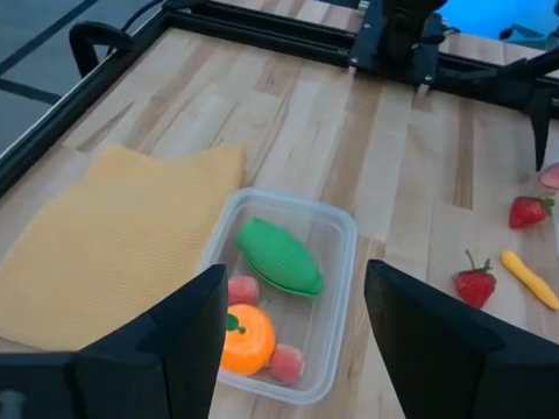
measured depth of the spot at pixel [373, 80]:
57.4 cm
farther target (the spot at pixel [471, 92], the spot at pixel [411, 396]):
The spot at pixel [471, 92]
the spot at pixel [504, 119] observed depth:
54.5 cm
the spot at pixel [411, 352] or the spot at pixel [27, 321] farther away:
The spot at pixel [27, 321]
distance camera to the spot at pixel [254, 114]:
50.6 cm
